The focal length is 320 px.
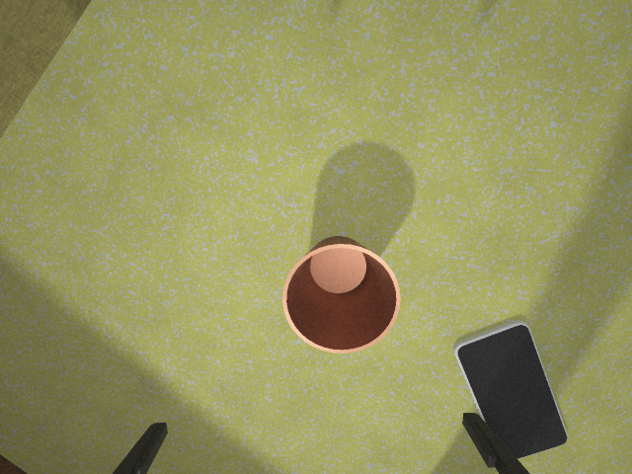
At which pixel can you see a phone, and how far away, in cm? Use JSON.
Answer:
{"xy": [512, 388], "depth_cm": 33.3}

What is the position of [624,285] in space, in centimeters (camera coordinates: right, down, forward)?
(30.3, 4.8, 31.2)

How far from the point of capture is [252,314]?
13.21 inches

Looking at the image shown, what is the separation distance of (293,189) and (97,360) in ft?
0.97

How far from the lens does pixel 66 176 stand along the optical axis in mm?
310

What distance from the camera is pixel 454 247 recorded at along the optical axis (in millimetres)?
310

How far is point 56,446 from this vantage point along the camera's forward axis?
38.6cm

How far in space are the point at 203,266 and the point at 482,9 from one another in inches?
13.41

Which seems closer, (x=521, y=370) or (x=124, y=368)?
(x=521, y=370)

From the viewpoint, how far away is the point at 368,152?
294 mm

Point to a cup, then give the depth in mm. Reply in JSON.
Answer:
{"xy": [341, 296], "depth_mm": 315}

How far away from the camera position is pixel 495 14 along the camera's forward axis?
264 millimetres

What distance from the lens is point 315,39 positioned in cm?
27.4

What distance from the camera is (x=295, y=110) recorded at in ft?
0.94

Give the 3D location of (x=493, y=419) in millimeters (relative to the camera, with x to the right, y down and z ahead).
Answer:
(191, 197, 343)

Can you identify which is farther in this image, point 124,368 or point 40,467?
point 40,467

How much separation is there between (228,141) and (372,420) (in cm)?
33.6

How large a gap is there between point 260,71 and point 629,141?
1.096 feet
